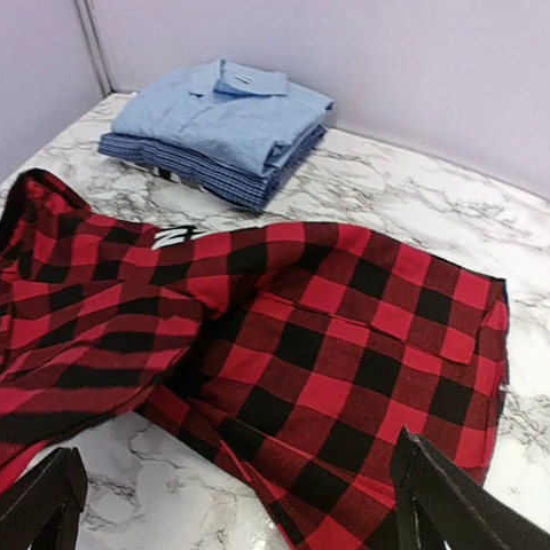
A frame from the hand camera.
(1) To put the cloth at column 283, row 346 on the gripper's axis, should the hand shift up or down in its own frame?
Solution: down
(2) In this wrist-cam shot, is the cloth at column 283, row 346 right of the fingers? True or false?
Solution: true
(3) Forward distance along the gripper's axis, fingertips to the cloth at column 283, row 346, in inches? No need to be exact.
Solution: 10 in
